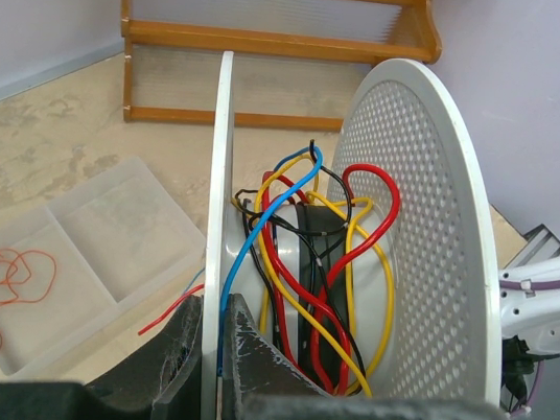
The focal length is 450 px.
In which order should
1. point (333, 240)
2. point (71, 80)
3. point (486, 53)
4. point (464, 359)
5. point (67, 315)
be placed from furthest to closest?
point (486, 53)
point (71, 80)
point (67, 315)
point (333, 240)
point (464, 359)

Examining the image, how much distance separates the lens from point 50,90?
71.3cm

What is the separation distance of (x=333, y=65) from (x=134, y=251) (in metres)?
0.545

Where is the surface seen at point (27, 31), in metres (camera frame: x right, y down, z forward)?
(-0.388, -0.274, 0.664)

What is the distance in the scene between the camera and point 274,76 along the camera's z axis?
0.854 m

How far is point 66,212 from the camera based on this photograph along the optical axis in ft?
2.024

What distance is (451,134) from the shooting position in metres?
0.123

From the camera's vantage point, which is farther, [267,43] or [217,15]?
[217,15]

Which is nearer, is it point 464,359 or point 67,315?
point 464,359

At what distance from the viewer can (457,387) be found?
114 mm

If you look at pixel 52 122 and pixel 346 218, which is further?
pixel 52 122

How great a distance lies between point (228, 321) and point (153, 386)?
40 mm

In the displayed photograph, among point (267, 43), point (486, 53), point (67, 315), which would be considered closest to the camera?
point (67, 315)

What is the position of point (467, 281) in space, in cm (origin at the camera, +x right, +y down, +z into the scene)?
(4.5, 1.7, 11.3)

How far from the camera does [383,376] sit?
0.149 metres

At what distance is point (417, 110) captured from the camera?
14.6 cm

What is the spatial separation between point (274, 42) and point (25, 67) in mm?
409

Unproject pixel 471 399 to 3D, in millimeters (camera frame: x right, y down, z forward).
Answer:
(46, 45, 109)

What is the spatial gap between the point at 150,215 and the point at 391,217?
552mm

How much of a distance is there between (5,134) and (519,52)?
0.809m

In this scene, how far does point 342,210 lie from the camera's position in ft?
0.575

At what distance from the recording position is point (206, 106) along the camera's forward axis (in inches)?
30.71
